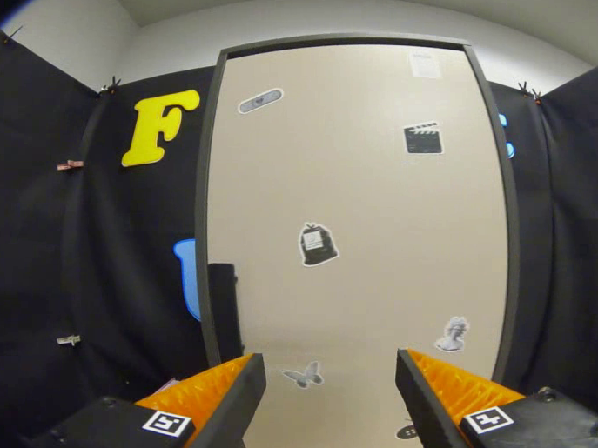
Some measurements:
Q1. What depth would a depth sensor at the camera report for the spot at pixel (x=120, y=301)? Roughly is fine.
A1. around 799 millimeters

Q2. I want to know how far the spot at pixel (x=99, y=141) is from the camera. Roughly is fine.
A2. around 839 millimeters

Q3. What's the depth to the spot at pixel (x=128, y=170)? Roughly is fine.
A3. around 855 millimeters

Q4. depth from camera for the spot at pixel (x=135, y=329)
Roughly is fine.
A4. around 797 millimeters

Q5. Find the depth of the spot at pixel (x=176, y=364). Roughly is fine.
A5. around 787 millimeters

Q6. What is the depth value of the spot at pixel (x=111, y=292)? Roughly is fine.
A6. around 795 millimeters

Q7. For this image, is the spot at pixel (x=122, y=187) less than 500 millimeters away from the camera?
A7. no

